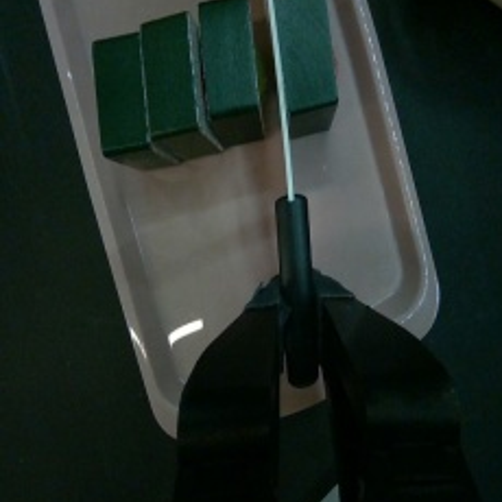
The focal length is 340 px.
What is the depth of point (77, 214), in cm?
18.9
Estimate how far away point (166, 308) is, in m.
0.183
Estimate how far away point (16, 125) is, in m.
0.192
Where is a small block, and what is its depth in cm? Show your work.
Pixel: (225, 25)
Edges: (203, 74), (255, 68)
Size in pixels = √((255 − 203)² + (74 − 68)²) = 52 px
Real size ≈ 2.1 cm
Distance = focal length × real size / size in pixels = 340 × 2.1 / 52 = 13.7 cm
